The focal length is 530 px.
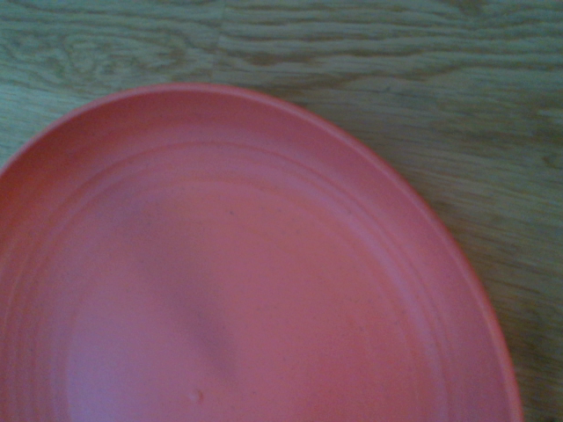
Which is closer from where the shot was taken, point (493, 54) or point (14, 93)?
point (493, 54)

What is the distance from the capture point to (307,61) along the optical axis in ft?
0.573

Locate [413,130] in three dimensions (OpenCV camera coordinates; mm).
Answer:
(39, -23, 162)

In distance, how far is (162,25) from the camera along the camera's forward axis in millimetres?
197

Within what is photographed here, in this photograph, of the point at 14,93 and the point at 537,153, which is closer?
the point at 537,153

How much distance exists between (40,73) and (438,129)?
158mm

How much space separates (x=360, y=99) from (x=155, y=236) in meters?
0.083

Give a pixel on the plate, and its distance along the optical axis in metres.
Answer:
(238,281), 0.173 metres

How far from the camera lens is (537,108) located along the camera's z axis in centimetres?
15.0

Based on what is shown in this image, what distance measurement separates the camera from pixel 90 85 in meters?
0.208

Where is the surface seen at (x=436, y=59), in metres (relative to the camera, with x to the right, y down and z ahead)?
(0.046, -0.044, 0.160)

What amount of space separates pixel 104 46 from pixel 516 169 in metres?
0.154

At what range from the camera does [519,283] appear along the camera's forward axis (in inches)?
5.96

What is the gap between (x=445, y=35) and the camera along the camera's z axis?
6.28 inches

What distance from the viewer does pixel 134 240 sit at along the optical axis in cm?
18.7

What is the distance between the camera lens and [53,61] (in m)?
0.215

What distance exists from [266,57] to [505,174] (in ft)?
0.278
